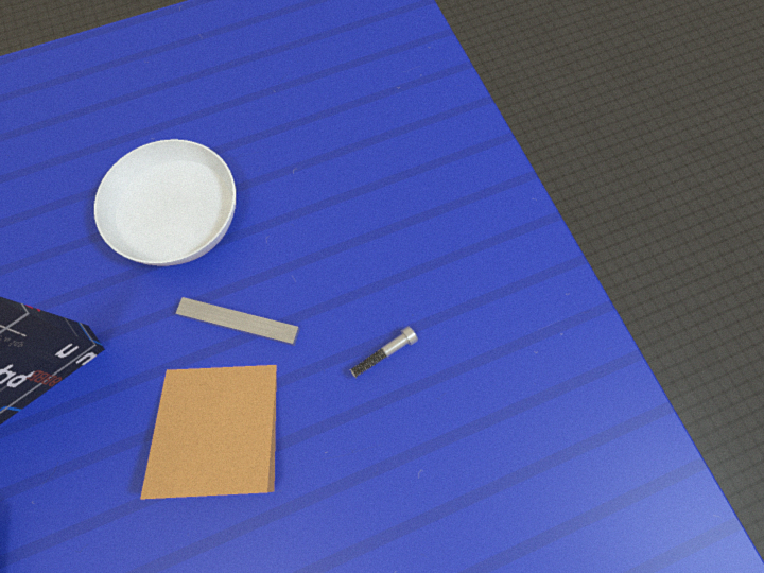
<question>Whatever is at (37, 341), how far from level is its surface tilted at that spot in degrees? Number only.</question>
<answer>90</answer>
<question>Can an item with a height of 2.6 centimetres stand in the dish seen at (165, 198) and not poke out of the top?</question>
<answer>no</answer>
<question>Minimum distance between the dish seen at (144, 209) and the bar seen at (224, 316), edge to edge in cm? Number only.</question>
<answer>2.4</answer>
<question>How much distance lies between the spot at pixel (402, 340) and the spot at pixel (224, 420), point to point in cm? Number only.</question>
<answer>12.8</answer>
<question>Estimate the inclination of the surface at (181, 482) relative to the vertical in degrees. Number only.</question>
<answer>74</answer>
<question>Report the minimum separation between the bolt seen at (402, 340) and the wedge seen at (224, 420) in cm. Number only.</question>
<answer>5.1</answer>
